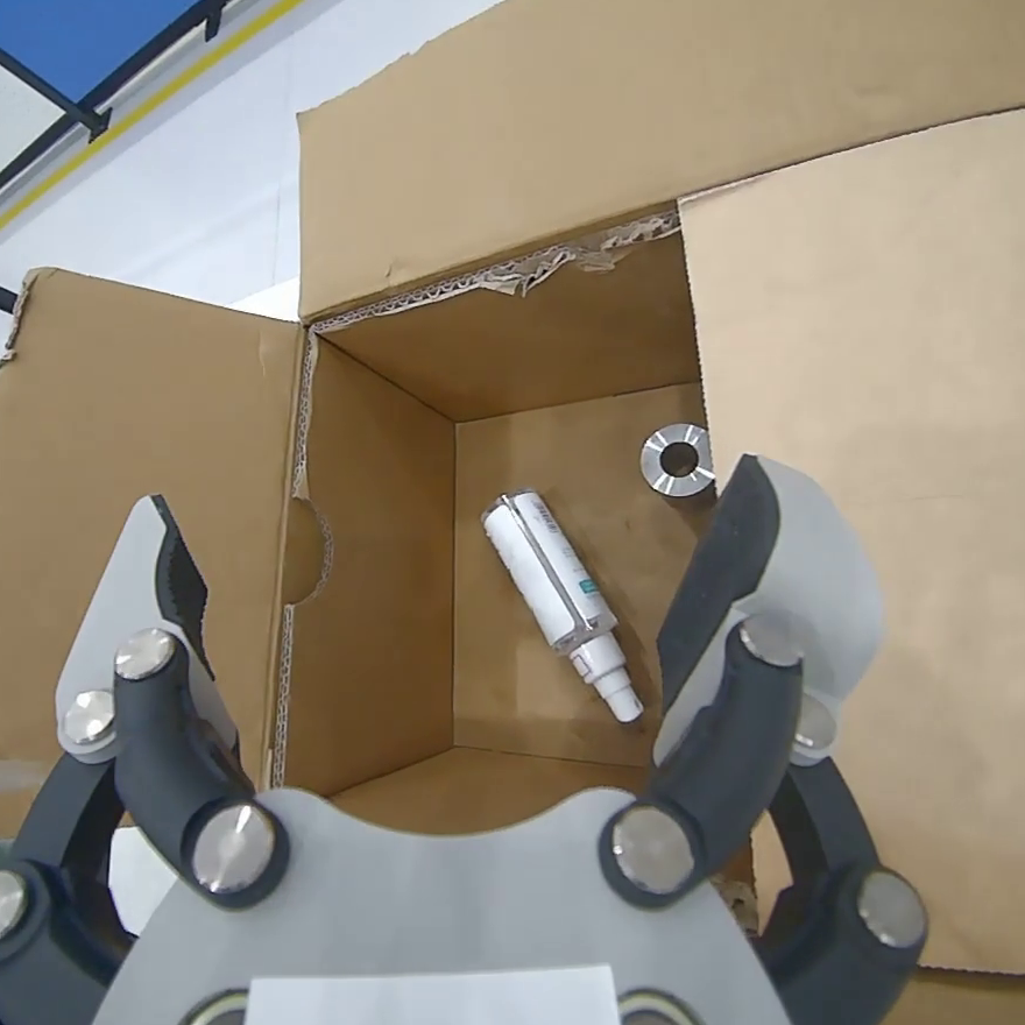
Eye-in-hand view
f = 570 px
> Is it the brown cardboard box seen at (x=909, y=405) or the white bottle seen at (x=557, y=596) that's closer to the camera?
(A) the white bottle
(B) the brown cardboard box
B
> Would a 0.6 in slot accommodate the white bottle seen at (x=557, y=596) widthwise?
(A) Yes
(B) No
B
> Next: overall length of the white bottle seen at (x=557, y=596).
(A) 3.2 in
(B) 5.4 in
B
